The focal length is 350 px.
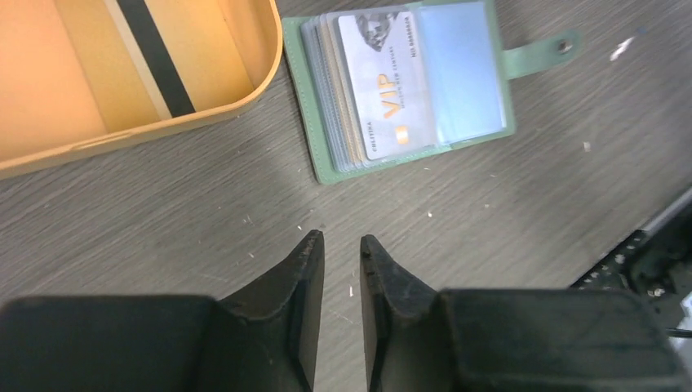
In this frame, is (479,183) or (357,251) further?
(479,183)

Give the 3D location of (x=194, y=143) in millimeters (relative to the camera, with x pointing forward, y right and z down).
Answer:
(207, -89, -32)

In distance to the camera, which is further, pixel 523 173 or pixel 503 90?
pixel 523 173

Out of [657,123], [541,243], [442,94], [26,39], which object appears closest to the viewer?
[26,39]

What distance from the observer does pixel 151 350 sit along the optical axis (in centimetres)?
3.1

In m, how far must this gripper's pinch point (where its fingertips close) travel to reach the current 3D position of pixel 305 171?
0.09

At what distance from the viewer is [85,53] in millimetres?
181

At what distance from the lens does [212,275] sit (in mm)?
215

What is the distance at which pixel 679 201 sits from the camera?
1.095 feet

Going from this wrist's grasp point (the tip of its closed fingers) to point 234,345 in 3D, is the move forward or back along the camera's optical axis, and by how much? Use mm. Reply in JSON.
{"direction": "back", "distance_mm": 102}

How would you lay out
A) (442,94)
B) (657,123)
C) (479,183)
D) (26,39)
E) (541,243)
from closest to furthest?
(26,39) → (442,94) → (479,183) → (541,243) → (657,123)

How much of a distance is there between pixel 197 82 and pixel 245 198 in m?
0.07

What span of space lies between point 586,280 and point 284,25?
32.0cm

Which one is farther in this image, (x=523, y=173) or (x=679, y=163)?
(x=679, y=163)

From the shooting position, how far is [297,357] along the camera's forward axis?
92 millimetres

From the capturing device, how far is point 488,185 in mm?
269

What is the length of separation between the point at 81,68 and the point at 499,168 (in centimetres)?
27.6

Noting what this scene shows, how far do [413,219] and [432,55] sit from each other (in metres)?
0.11

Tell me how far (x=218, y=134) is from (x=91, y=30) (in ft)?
0.26

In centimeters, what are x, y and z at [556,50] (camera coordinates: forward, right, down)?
(26.7, 16.1, -11.3)

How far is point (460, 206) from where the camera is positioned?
0.26m

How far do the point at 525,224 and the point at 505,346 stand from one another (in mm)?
284

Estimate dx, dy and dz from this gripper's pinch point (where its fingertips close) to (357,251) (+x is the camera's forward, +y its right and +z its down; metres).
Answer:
(0.092, 0.011, 0.018)

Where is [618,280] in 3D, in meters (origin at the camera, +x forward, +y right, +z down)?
(0.317, 0.248, 0.075)

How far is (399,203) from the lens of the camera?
0.814 ft

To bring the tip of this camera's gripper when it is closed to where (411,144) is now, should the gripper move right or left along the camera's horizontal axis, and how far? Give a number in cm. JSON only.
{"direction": "right", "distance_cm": 4.5}

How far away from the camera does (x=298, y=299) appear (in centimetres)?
9.3
